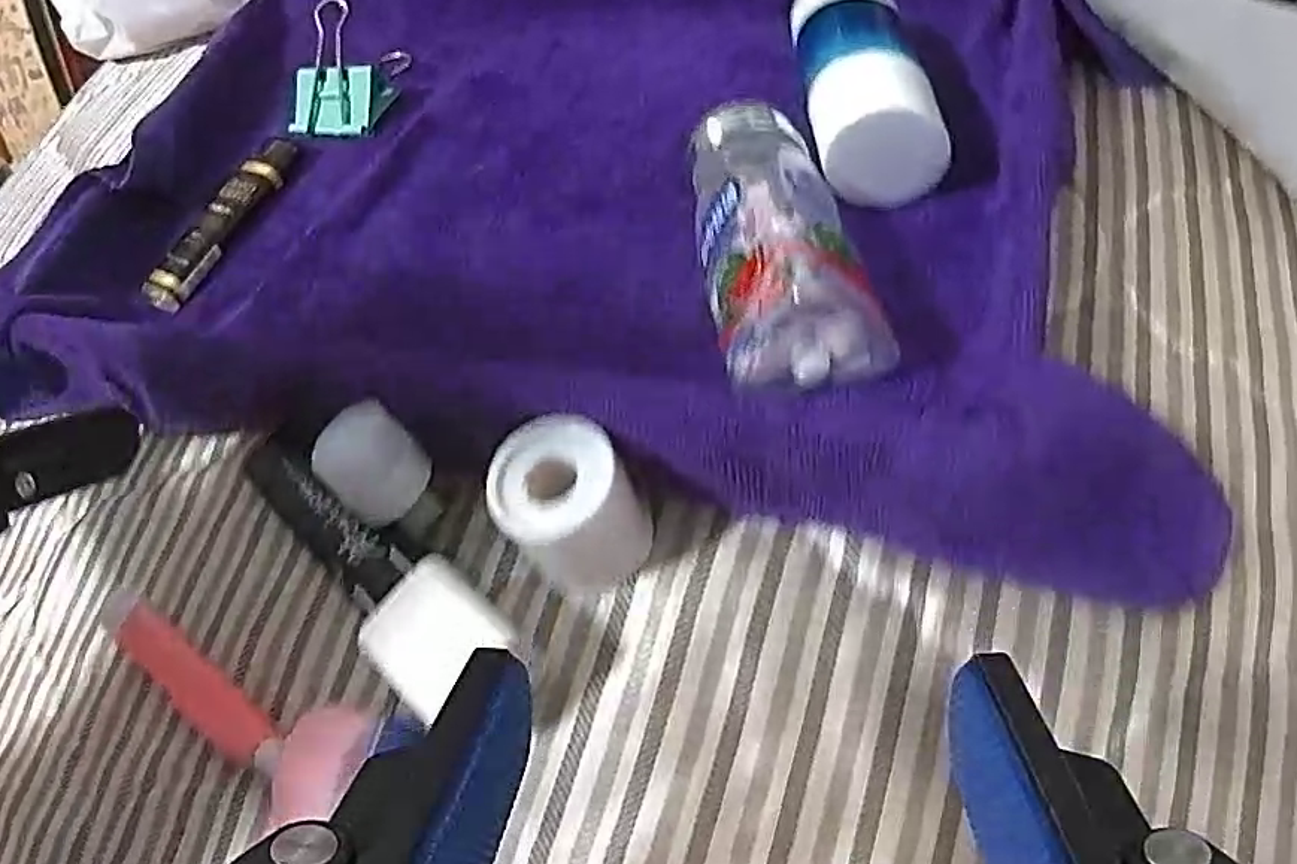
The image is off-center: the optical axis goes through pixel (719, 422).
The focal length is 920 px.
> Determine the 3D coordinates of the white-capped black tube in the camera frame, defined as x right, y down, z forward, and express them in millimetres.
(-89, 18, 204)
> Where would the white tape roll be in the camera's coordinate system (x right, y down, z forward)? Give x, y, z in millimetres.
(-35, 13, 185)
> Locate the blue-and-white bottle in 3D relative to the camera. Output x, y, z in millimetres, where the axes are x right, y down, z forward.
(32, -96, 232)
